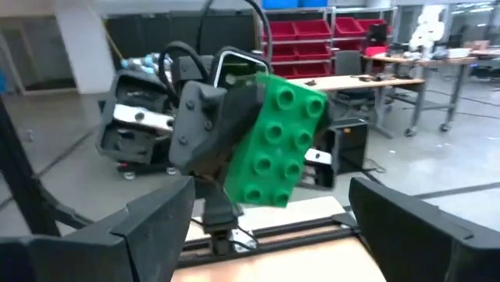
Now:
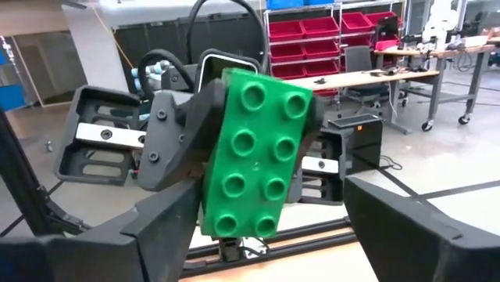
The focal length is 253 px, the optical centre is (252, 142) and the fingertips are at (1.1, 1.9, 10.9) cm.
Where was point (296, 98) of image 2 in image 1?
[316, 101]
